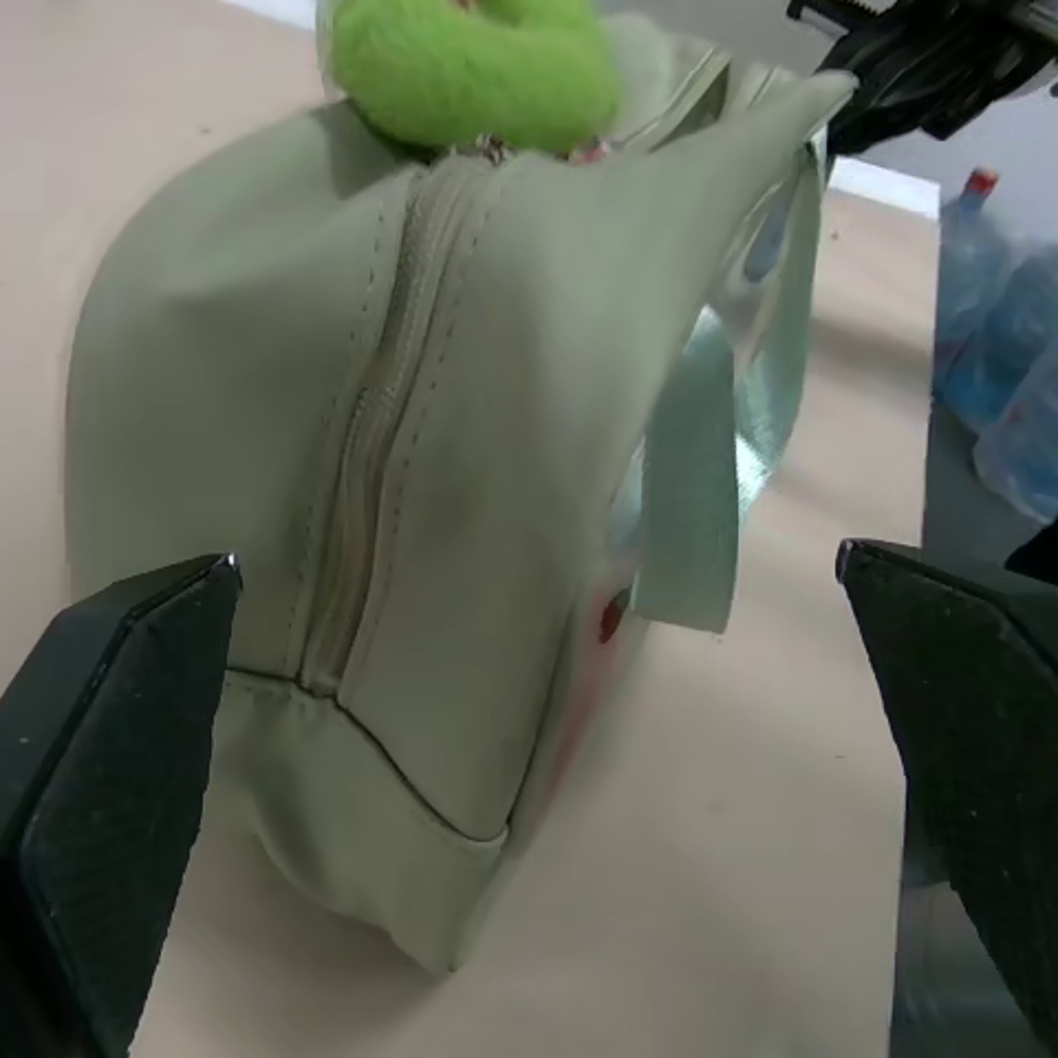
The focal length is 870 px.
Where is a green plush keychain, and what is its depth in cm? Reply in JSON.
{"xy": [437, 71], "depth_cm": 12.5}
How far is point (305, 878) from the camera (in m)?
0.16
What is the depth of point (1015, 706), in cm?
7.2
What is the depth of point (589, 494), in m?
0.10
